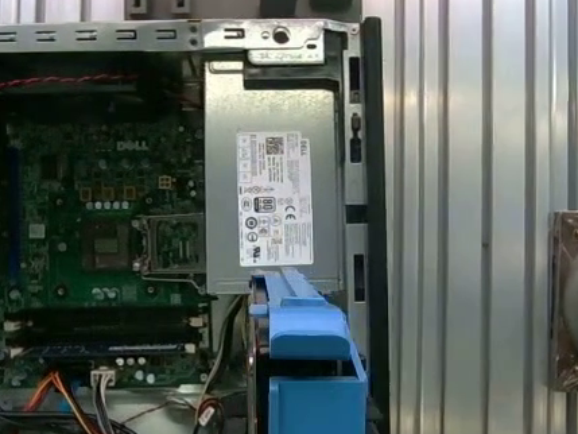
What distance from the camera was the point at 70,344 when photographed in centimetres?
42.8

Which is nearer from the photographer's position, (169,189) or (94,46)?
(94,46)

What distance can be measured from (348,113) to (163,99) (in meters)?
0.132

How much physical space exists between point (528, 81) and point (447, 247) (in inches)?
6.58

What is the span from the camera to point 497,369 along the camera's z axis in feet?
1.587

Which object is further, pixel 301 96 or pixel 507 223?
pixel 507 223

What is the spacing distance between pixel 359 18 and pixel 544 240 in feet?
0.848

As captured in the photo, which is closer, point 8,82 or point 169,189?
point 8,82

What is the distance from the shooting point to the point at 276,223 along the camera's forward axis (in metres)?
0.311

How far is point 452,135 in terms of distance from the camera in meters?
0.484

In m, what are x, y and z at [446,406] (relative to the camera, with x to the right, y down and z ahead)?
(0.140, 0.168, 0.481)

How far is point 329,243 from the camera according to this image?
1.024 feet

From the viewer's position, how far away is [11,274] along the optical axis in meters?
0.427

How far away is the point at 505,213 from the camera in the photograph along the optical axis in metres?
0.486

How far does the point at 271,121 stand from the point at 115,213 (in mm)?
194

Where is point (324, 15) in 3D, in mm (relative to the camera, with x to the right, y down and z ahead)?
(31, -178, 474)

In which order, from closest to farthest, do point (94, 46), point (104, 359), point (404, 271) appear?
point (94, 46) < point (104, 359) < point (404, 271)

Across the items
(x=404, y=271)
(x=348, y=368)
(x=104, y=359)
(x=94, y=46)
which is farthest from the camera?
(x=404, y=271)

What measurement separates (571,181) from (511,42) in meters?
0.137

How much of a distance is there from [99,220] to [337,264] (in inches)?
8.97

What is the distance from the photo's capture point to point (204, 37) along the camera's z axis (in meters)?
0.297

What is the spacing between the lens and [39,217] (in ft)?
1.434

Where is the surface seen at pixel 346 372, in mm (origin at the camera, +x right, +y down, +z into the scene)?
(12, 33, 114)
